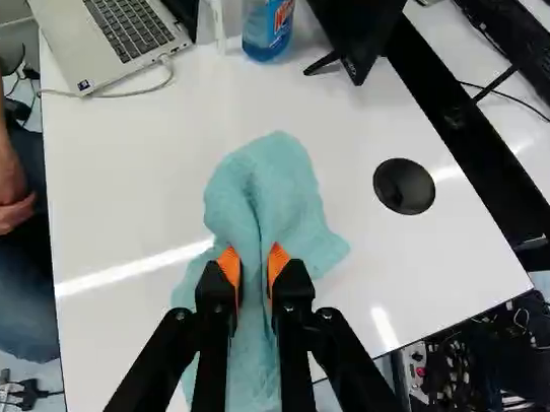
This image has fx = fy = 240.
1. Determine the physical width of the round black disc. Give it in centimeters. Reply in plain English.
I'd say 9.0 cm.
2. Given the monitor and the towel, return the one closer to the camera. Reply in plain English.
Looks like the towel.
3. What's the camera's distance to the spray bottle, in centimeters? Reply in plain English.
About 36.0 cm from the camera.
